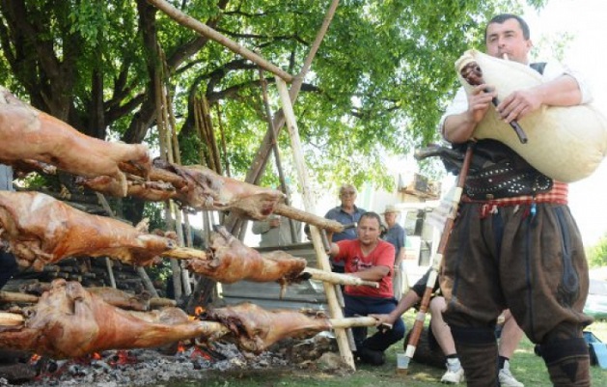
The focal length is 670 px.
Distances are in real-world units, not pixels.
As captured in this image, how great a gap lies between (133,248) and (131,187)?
407 mm

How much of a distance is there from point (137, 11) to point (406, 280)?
9.95 m

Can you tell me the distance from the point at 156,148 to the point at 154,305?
8237 millimetres

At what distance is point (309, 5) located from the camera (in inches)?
418

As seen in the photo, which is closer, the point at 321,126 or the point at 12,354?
the point at 12,354

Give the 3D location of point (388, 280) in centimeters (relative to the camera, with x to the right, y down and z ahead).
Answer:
(86, 87, 677)

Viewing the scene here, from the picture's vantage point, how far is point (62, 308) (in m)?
3.03

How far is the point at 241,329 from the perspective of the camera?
13.3 ft

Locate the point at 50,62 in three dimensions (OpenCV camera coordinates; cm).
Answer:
(-402, -209, 1068)

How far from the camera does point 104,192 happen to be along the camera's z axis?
3393 millimetres

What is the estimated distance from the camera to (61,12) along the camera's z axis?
32.0 feet

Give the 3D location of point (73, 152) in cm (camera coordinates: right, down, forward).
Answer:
(-102, -18, 298)

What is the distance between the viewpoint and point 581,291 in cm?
297

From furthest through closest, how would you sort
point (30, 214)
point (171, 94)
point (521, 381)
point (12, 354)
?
1. point (171, 94)
2. point (521, 381)
3. point (12, 354)
4. point (30, 214)

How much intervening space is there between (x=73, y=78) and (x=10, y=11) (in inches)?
55.0

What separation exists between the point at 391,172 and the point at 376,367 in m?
11.5

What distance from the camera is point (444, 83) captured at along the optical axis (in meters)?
11.3

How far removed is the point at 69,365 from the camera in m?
4.85

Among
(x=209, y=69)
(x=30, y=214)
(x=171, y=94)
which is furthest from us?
(x=209, y=69)

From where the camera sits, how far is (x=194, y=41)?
38.0 feet

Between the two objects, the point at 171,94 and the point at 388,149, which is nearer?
the point at 171,94

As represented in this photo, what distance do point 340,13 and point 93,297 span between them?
27.5 feet
